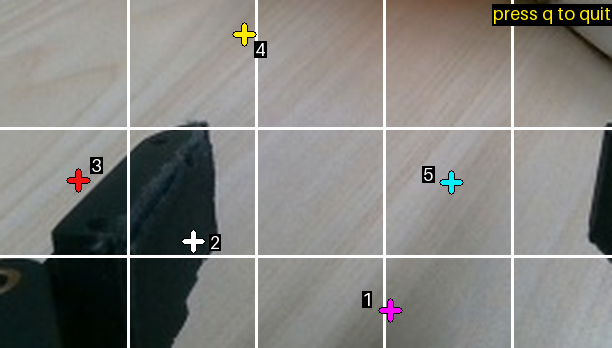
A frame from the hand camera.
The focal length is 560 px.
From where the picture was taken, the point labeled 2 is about 0.090 meters away.
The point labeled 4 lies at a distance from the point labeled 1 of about 0.096 meters.
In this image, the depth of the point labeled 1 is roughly 0.137 meters.
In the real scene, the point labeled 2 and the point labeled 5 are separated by 0.088 meters, point to point.
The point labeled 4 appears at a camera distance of 0.176 meters.
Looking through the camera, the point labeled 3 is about 0.150 meters away.
